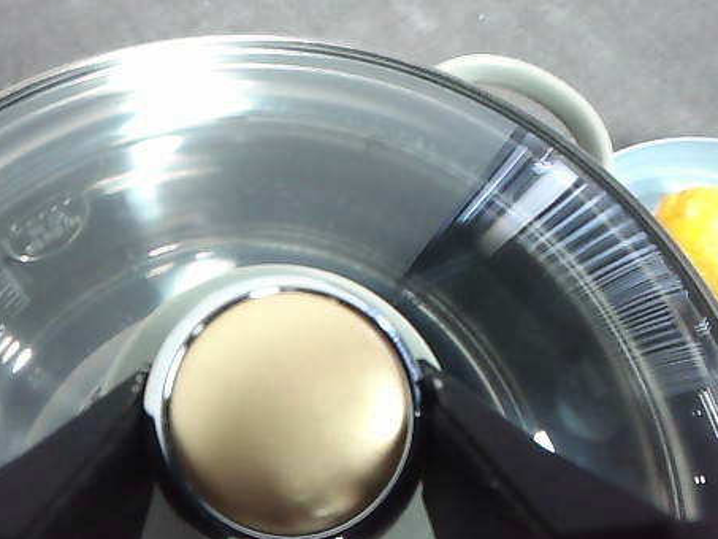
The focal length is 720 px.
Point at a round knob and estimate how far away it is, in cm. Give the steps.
Position in the image: (290, 403)
Endpoints: (268, 535), (311, 293)
Apparent size = √((311 − 268)² + (535 − 293)²) = 246 px
Physical size ≈ 3.5 cm
Distance from the camera = focal length × physical size / apparent size = 720 × 3.5 / 246 = 10.2 cm
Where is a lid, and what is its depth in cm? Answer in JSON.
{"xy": [22, 265], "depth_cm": 20.6}
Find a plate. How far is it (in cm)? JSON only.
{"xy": [656, 168], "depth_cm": 35.5}
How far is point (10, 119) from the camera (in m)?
0.195
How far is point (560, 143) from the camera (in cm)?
20.4
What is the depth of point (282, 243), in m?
0.228
